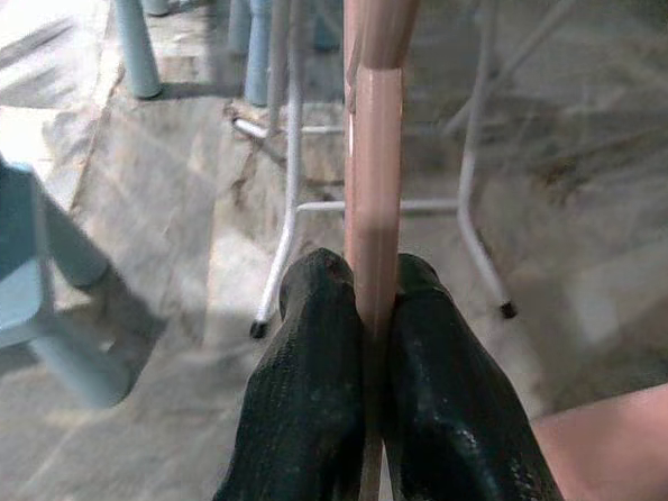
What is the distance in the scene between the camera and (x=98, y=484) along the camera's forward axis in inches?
27.40

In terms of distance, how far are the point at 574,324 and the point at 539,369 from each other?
0.480 feet

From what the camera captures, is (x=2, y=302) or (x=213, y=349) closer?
(x=2, y=302)

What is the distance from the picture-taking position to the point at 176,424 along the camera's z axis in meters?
0.761

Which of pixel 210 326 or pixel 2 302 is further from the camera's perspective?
pixel 210 326

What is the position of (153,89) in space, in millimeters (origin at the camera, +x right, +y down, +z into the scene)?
(-493, -439, 1211)

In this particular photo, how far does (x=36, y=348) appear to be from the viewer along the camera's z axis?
0.598m

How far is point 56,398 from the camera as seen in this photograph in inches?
29.91

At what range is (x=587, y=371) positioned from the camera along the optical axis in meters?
0.887

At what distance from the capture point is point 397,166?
0.067 m

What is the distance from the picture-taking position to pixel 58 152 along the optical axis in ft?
3.517

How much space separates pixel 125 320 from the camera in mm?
848

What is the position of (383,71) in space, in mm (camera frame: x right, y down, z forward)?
(7, -26, 64)

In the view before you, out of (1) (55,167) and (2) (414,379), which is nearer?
(2) (414,379)

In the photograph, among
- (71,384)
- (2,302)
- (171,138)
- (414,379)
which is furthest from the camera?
(171,138)

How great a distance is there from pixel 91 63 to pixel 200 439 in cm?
111.6

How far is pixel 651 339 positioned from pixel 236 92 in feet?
3.855

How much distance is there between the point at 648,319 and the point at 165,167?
113.6 centimetres

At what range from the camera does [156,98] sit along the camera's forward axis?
1223 mm

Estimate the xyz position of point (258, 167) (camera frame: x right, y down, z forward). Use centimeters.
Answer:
(-18.6, -20.4, 111.3)

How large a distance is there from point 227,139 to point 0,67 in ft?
2.274

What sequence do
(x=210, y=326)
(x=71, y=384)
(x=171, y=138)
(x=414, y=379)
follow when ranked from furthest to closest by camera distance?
(x=171, y=138), (x=210, y=326), (x=71, y=384), (x=414, y=379)

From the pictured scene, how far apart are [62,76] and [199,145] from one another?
48.2 cm
